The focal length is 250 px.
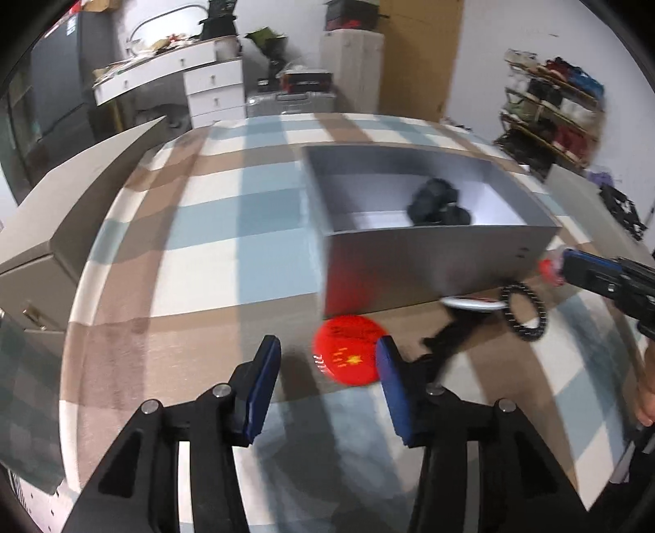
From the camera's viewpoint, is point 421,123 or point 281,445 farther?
point 421,123

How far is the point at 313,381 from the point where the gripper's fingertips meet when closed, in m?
0.021

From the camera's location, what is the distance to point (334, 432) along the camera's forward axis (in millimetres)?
106

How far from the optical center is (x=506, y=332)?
14.3 cm

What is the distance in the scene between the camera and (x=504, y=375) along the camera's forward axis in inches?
4.86

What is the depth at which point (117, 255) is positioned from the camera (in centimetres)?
16.9

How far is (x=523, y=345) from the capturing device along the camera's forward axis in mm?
136

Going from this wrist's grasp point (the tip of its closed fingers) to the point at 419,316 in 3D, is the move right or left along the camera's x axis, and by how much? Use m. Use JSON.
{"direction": "right", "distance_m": 0.058}

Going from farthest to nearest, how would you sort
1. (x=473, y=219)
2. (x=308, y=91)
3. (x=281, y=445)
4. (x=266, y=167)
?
(x=308, y=91) → (x=266, y=167) → (x=473, y=219) → (x=281, y=445)

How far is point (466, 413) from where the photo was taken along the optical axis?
6.5cm

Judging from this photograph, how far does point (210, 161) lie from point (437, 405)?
340 mm

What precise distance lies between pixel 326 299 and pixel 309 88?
4.340 ft

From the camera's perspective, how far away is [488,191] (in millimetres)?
199

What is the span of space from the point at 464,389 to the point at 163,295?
0.661 ft

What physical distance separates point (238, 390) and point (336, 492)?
0.233 feet

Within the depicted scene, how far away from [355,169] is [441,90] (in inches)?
94.95

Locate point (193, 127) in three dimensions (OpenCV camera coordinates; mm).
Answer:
(-822, -933, 1174)

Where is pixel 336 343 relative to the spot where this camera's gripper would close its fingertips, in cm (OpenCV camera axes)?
(0.5, -0.1, 0.0)

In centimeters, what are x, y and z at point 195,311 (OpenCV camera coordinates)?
(-8.4, 2.0, 14.3)

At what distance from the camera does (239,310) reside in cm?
14.6

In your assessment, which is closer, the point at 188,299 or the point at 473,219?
the point at 188,299

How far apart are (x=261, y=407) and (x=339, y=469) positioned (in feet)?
0.182

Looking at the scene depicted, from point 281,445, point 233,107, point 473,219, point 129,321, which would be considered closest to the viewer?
point 281,445

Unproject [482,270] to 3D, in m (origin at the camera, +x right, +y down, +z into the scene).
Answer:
(0.101, -0.006, 0.142)

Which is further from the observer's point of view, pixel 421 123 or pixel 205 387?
pixel 421 123

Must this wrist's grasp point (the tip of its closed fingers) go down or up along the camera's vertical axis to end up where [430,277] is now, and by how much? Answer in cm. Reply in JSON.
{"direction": "up", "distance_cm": 3.6}

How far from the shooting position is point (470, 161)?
18.1cm
